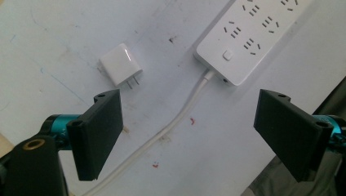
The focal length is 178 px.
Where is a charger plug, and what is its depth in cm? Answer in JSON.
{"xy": [121, 63], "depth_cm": 27.2}
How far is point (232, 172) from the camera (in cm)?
29.4
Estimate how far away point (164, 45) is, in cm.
28.6
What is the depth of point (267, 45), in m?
0.259
